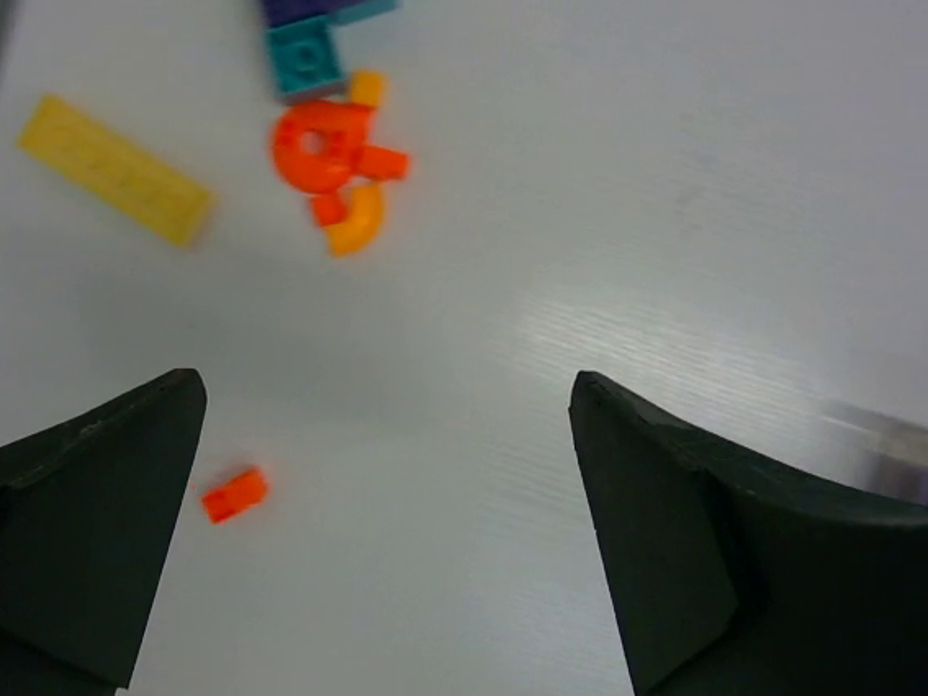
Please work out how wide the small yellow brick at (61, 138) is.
2.9cm
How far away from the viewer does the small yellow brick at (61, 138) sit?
31.6cm
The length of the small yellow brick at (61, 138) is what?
9.9cm
